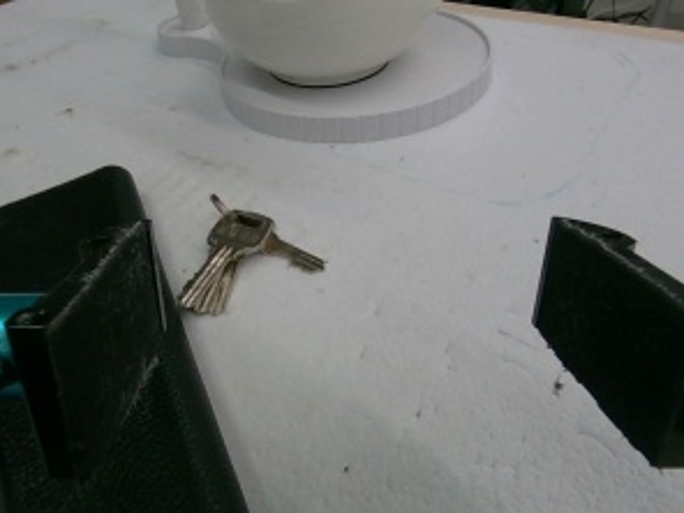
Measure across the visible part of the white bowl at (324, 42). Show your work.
True span ≈ 10.0 cm
Edge pixels: (225, 42), (410, 42)
Apparent span = 410 - 225 = 185 px
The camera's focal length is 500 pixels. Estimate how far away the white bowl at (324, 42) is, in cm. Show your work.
Distance from the camera = focal length × true span / apparent span = 500 × 10.0 / 185 = 27.0 cm
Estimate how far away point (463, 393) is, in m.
0.16
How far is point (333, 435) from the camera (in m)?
0.15
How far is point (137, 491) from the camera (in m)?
0.12
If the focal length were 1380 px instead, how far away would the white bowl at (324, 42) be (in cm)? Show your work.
Distance from the camera = focal length × true span / apparent span = 1380 × 10.0 / 185 = 74.6 cm
